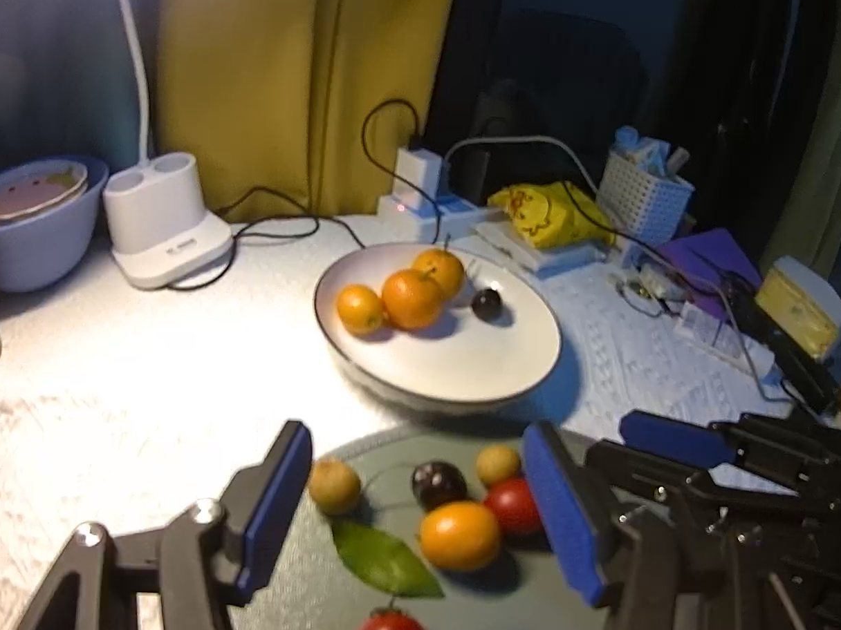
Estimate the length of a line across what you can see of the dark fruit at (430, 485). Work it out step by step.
Real span ≈ 2.6 cm
Edge pixels: (412, 491), (463, 475)
Span in the image = √((463 − 412)² + (491 − 475)²) = 53 px
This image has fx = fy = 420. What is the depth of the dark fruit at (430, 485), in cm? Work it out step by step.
Distance from the camera = focal length × real span / span in the image = 420 × 2.6 / 53 = 20.6 cm
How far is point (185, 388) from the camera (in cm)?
23.2
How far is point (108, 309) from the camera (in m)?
0.27
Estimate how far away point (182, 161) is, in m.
0.32
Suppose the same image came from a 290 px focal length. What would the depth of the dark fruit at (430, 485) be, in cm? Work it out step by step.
Distance from the camera = focal length × real span / span in the image = 290 × 2.6 / 53 = 14.2 cm
